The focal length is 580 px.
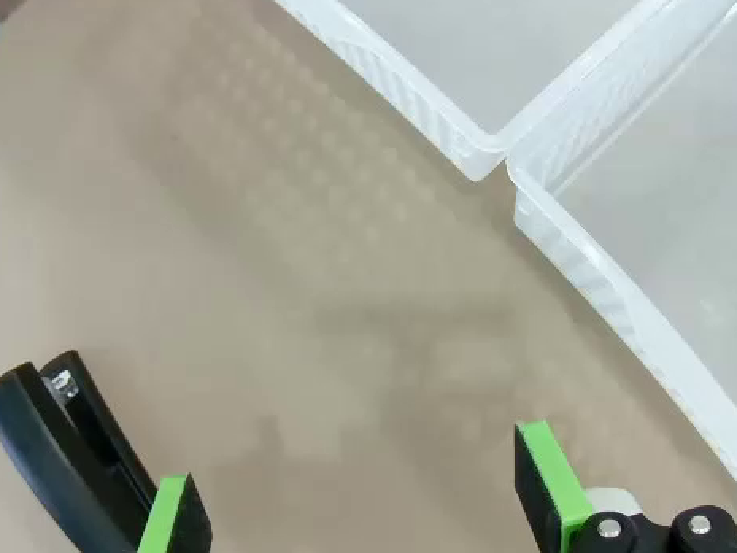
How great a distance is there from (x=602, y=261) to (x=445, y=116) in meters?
0.067

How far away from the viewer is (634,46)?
18.8cm

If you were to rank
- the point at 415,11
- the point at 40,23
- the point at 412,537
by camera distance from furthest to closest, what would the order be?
the point at 40,23
the point at 415,11
the point at 412,537

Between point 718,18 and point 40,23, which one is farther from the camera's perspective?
point 40,23

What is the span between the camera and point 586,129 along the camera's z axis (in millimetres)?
217

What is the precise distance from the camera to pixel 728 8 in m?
0.246

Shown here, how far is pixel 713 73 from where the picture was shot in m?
0.245

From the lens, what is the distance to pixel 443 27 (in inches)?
10.25

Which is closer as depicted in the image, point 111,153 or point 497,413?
point 497,413

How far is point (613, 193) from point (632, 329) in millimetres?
95

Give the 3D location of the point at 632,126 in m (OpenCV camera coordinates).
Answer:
(0.124, -0.071, 0.246)

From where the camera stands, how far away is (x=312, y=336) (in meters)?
0.249

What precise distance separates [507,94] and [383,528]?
202mm

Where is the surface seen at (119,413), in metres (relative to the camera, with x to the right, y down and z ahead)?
(-0.118, 0.065, 0.252)

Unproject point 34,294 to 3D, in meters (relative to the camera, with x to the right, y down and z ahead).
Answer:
(-0.173, 0.008, 0.265)

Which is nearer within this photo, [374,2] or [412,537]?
[412,537]

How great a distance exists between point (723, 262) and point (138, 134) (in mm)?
290

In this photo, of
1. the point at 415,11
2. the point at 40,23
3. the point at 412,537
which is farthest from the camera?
the point at 40,23

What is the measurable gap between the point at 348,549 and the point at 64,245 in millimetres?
203

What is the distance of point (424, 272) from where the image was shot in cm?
24.8

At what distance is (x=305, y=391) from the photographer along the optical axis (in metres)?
0.246

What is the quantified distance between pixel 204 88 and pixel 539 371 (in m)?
0.207

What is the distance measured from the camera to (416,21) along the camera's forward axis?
0.262 metres
